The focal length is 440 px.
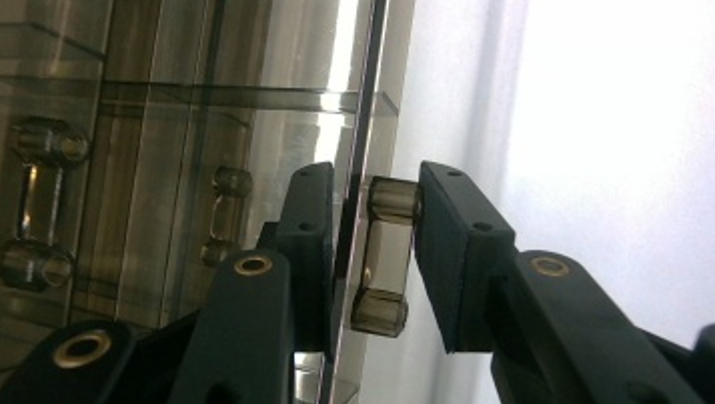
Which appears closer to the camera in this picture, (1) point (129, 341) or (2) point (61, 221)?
(1) point (129, 341)

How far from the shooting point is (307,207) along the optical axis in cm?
8.8

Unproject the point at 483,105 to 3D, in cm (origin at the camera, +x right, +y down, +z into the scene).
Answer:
(4.3, -3.3, 15.0)

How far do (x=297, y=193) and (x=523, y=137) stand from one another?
0.287 ft

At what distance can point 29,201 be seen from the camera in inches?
3.34

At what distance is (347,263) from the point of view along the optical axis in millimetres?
93

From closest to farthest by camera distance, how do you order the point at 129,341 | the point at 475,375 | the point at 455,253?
the point at 129,341, the point at 455,253, the point at 475,375

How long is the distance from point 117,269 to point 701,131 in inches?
6.67

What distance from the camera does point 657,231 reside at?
133mm

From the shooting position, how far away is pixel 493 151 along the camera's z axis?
0.148 m

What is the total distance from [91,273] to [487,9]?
146mm

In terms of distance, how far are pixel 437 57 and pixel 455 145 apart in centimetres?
3.2

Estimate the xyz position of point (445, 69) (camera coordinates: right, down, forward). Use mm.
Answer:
(31, -47, 154)

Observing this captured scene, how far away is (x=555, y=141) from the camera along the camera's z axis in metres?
0.143

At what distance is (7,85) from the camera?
0.268 ft

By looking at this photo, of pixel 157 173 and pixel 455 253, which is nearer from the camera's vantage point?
pixel 455 253

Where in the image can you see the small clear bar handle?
(385, 261)

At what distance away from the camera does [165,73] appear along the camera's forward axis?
12.2 centimetres
